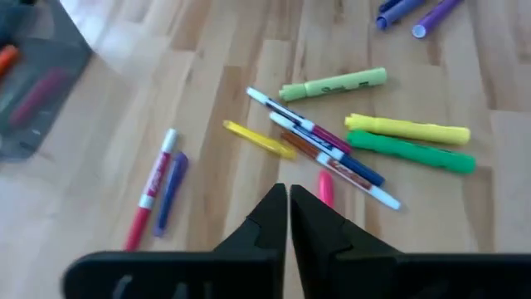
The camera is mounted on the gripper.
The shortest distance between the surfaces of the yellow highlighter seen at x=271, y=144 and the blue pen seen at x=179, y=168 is 2.1 inches.
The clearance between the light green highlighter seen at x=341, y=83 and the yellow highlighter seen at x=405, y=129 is 1.4 inches.
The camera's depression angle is 66 degrees.
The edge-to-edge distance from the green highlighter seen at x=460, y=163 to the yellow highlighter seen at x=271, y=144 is 2.1 inches.
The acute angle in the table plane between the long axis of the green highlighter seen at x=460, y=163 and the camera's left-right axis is 18 degrees.
